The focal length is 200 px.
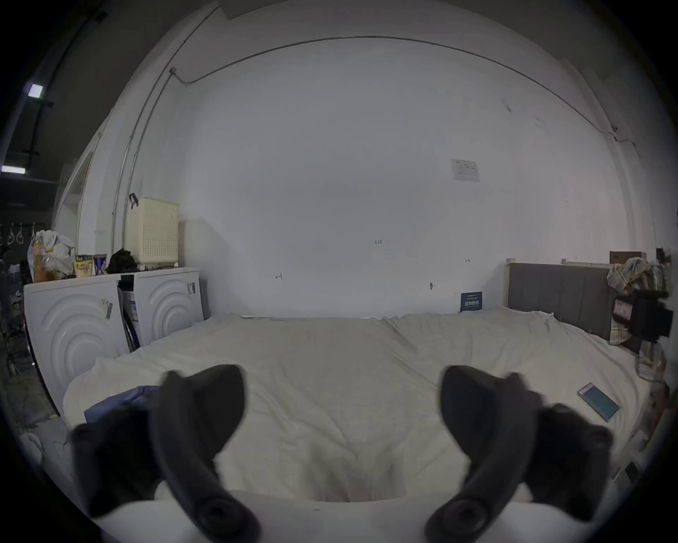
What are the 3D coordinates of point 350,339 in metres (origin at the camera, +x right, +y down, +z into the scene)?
(0.050, 0.290, 0.836)

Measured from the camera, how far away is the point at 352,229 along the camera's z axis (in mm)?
1227

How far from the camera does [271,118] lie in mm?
1231

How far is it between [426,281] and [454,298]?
9.38 inches

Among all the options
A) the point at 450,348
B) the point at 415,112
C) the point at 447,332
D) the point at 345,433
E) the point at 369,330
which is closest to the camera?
the point at 345,433

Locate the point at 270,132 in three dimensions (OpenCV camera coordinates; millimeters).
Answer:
(-523, -1065, 1238)

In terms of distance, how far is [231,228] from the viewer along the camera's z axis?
1.303 m

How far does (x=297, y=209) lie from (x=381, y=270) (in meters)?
0.666

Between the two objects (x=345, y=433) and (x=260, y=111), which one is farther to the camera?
(x=260, y=111)

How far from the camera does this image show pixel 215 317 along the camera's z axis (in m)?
1.117

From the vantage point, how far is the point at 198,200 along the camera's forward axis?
1.322 m

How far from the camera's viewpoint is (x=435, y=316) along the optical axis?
3.489 ft

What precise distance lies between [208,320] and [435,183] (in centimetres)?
170.0

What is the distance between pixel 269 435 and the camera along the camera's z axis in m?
0.309

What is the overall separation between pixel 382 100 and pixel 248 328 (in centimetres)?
180.2

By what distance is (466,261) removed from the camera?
45.94 inches

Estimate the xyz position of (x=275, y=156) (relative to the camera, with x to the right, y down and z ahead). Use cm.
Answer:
(-45.7, -83.3, 124.5)

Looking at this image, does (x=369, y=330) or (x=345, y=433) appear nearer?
(x=345, y=433)

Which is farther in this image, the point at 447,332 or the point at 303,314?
the point at 303,314

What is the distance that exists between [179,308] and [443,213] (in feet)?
5.901

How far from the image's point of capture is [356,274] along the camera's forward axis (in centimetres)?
123.7

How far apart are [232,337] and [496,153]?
6.989 feet

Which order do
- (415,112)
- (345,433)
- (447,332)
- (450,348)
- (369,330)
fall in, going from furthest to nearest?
(415,112)
(369,330)
(447,332)
(450,348)
(345,433)
